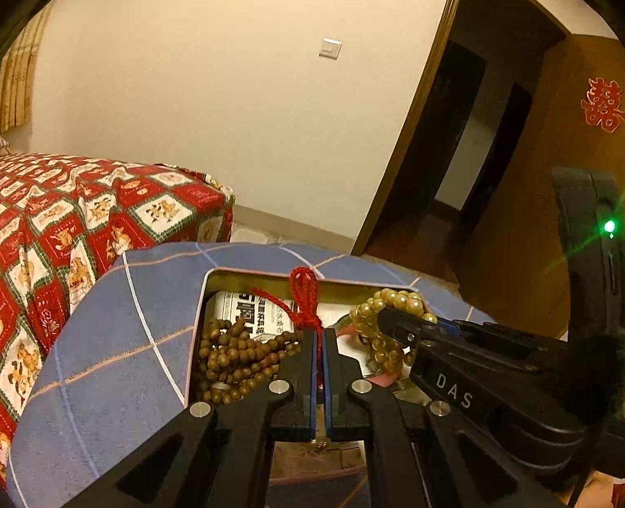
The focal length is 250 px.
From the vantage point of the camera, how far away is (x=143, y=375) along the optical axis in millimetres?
140

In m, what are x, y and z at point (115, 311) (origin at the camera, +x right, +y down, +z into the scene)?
(-0.169, 0.046, 0.165)

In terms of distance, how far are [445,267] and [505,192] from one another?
0.746 m

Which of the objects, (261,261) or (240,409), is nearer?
(240,409)

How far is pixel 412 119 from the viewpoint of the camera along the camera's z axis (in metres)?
1.040

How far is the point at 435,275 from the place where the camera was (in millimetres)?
1601

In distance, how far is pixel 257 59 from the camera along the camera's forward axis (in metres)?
0.945

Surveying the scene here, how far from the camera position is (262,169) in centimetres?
127.2

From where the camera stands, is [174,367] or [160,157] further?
[160,157]

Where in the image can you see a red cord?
(305,293)

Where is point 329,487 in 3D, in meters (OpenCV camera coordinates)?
(0.011, 0.155, 0.115)

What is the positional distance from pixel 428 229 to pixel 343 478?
98.82 inches

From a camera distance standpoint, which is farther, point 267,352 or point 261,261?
point 261,261

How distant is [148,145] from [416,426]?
66.37 inches

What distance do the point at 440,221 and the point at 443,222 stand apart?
0.026m

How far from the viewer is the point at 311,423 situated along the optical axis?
6.4 cm

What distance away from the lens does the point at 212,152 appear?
48.27 inches

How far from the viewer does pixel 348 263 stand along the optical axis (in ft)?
1.040
